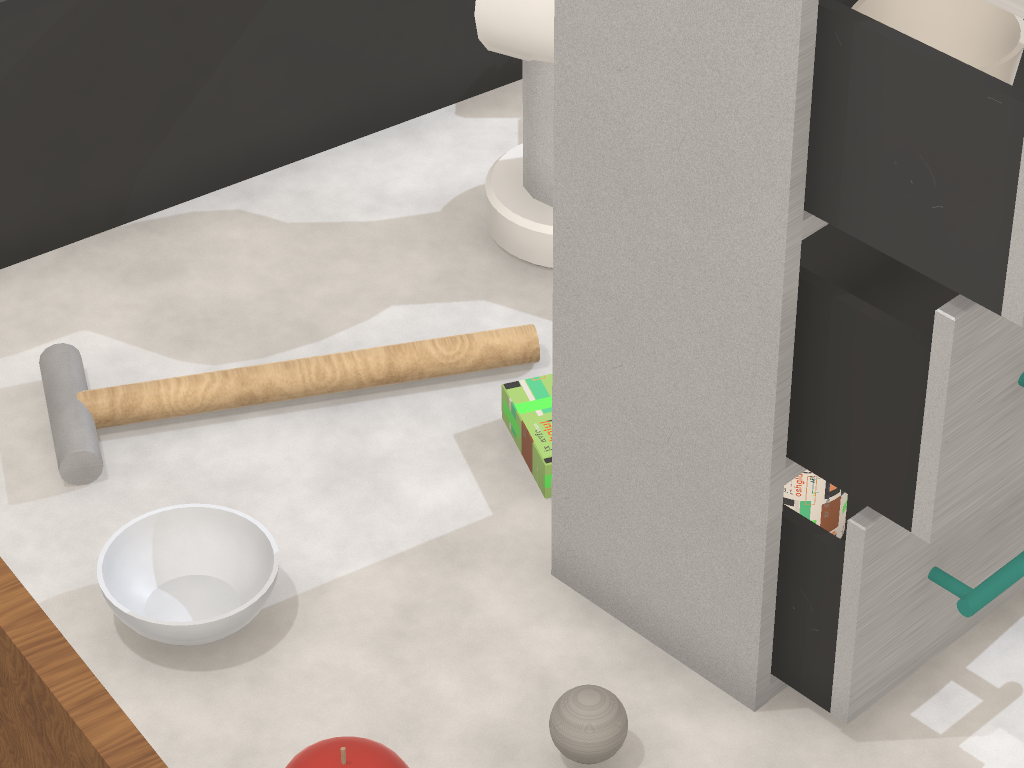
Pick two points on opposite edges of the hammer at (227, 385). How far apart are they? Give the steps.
Physical size ≈ 31.0 cm
Edges: (49, 418), (535, 329)
Size in the image = √((535 - 49)² + (418 - 329)²) = 494 px
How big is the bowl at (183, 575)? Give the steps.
Physical size ≈ 10.3 cm
Edges: (97, 575), (277, 575)
Size in the image = 277 - 97 = 180 px
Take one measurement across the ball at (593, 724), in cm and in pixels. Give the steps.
Physical size ≈ 4.2 cm
Edges: (549, 724), (627, 724)
Size in the image = 627 - 549 = 78 px
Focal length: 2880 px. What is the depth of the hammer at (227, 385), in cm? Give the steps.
Distance = focal length · physical size / size in the image = 2880 · 31.0 / 494 = 180.7 cm
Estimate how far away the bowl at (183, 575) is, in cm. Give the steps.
Distance = focal length · physical size / size in the image = 2880 · 10.3 / 180 = 164.8 cm
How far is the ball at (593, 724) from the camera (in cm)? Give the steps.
Distance = focal length · physical size / size in the image = 2880 · 4.2 / 78 = 155.1 cm
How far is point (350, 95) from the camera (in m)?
2.03
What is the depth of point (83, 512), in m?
1.74
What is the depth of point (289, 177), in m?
2.01
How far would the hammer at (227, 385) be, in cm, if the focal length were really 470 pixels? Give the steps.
Distance = focal length · physical size / size in the image = 470 · 31.0 / 494 = 29.5 cm
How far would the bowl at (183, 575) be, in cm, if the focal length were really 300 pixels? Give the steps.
Distance = focal length · physical size / size in the image = 300 · 10.3 / 180 = 17.2 cm
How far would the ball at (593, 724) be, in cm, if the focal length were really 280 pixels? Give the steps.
Distance = focal length · physical size / size in the image = 280 · 4.2 / 78 = 15.1 cm
